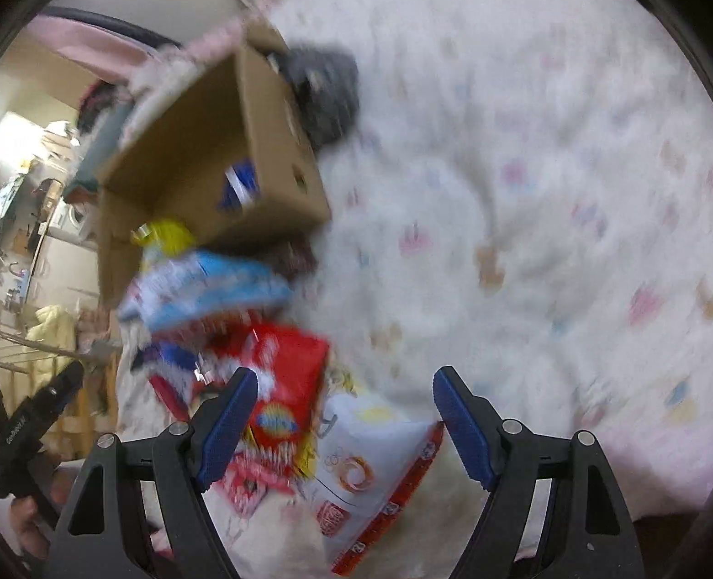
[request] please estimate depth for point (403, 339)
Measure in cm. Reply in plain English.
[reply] 16.7 cm, roughly.
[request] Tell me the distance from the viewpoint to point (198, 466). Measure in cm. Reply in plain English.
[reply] Around 5.7 cm.
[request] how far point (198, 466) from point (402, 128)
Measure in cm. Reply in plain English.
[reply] 26.3 cm
